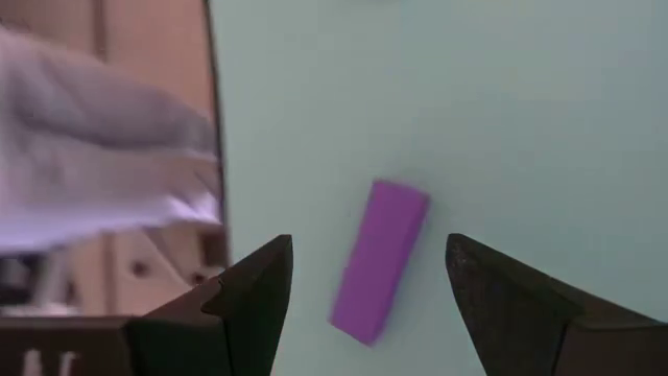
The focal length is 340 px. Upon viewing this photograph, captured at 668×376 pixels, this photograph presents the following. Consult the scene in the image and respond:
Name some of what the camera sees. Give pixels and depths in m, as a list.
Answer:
- purple bar block (381,257): 0.162 m

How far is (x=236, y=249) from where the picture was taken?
217 mm

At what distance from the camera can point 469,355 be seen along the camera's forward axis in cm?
14.8

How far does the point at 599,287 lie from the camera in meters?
0.126

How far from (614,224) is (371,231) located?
0.096 metres

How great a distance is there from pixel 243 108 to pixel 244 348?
0.587 feet

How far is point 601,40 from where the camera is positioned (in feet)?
0.422

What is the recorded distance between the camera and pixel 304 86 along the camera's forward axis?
19.6cm

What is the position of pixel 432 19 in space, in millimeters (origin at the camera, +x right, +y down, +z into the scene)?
(47, -82, 161)

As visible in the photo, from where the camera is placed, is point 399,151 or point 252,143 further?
point 252,143

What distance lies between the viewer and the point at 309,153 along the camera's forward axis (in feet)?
0.631

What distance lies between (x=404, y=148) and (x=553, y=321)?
0.114 m

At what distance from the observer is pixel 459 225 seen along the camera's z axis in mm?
152

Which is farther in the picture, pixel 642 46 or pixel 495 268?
pixel 642 46

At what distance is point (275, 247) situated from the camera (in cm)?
9.3

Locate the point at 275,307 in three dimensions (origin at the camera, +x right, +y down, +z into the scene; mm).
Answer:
(-15, 29, 83)

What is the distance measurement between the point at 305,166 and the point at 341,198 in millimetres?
30

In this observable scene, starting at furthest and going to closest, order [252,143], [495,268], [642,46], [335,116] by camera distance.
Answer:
[252,143]
[335,116]
[642,46]
[495,268]
